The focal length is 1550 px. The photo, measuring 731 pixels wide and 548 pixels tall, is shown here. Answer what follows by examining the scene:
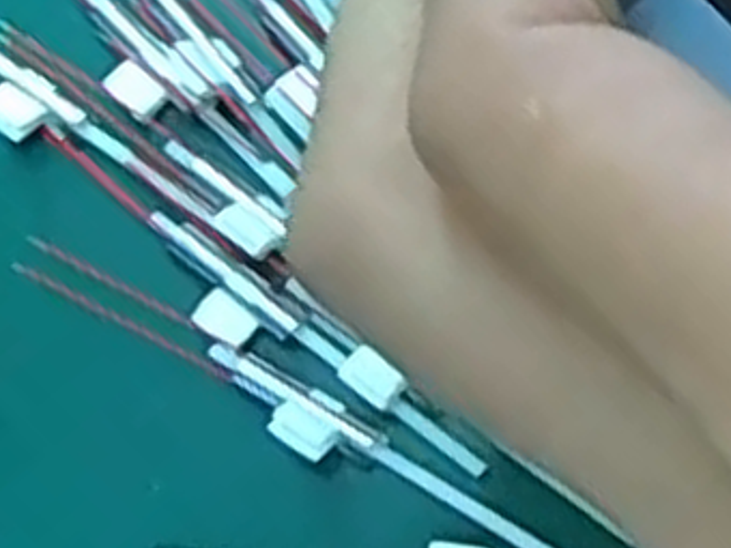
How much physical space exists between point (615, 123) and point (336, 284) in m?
0.03

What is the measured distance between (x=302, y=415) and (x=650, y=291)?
0.387 ft

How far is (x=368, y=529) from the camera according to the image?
0.21 m

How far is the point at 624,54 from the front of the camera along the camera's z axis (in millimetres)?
107

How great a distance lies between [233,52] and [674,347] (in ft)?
0.47

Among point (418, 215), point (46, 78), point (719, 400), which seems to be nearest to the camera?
point (719, 400)

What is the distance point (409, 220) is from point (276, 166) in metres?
0.11

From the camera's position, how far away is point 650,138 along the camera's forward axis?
10.3cm

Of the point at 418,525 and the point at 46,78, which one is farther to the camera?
the point at 46,78

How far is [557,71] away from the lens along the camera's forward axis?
107 millimetres

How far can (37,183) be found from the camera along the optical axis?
9.31 inches

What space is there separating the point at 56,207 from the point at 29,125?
13 mm

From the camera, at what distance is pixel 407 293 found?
12.1 centimetres

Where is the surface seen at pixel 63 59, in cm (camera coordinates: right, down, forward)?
(-4.4, -3.2, 23.8)

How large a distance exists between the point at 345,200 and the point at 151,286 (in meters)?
0.11

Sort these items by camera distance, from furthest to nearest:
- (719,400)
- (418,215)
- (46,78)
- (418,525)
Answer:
(46,78) → (418,525) → (418,215) → (719,400)

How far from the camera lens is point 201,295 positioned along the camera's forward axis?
22.6 centimetres

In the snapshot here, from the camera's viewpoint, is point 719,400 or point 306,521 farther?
point 306,521

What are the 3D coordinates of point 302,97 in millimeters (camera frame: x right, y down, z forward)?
(-9, -26, 231)

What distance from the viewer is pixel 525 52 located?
0.11 m

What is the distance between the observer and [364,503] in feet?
0.71

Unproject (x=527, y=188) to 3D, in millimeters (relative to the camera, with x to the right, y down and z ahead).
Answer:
(11, -6, 107)
